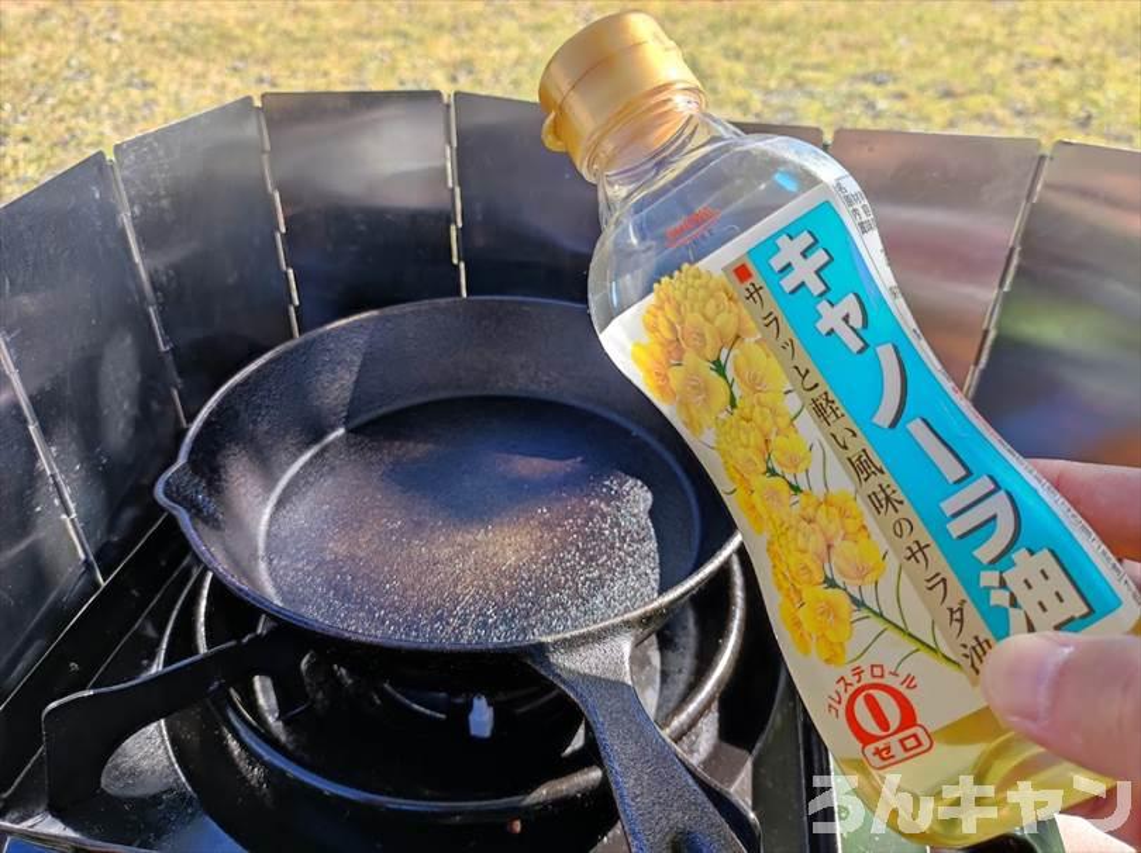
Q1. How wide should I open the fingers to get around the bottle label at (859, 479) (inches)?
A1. About 2.2 inches, judging by the image.

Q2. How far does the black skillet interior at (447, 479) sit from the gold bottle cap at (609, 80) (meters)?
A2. Close to 0.188 meters.

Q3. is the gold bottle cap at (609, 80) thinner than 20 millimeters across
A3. no

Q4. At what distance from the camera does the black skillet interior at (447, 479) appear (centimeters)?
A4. It's about 48.9 centimeters away.

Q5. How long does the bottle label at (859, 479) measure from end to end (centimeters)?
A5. close to 11.5 centimeters

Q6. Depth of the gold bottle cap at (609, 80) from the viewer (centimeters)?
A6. Around 33.4 centimeters.

